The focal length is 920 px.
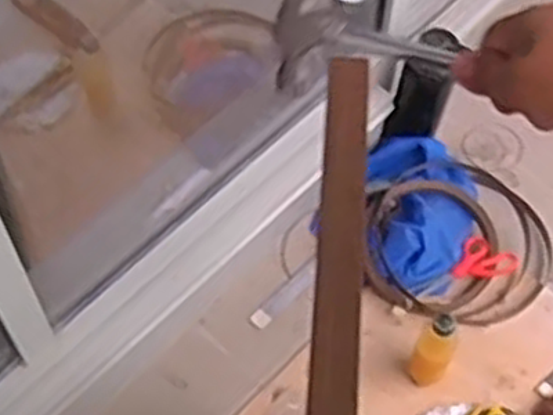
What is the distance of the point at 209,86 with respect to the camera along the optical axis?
5.280 ft

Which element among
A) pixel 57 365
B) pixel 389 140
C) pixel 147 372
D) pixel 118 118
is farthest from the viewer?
pixel 118 118

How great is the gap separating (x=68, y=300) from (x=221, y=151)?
0.372 m

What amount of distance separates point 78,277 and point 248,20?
1.766ft

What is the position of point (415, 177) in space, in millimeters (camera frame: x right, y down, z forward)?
(218, -47, 1492)

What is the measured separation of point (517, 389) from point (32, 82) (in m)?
0.964

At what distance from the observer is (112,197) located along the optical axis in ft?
5.047

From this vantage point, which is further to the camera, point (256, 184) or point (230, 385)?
point (230, 385)

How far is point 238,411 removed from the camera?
138.5 centimetres

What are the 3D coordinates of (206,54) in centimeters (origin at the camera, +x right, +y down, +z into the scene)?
(-12.4, -26.7, 161.9)

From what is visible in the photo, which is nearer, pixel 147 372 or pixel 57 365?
pixel 57 365

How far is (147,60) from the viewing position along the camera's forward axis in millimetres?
1662

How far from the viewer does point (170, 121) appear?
5.269 feet

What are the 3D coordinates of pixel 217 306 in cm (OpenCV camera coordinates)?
(-9.0, 15.0, 139.1)

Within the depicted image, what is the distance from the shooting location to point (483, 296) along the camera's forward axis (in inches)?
56.51

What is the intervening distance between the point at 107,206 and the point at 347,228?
1.121 m

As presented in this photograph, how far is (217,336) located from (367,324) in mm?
227

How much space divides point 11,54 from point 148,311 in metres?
0.709

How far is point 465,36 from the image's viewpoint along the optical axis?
163.3cm

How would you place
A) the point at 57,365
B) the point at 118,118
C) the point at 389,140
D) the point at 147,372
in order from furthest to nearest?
the point at 118,118
the point at 389,140
the point at 147,372
the point at 57,365

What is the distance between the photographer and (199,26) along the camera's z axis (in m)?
1.638

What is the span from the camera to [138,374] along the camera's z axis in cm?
133.7

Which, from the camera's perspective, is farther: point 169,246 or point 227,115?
point 227,115
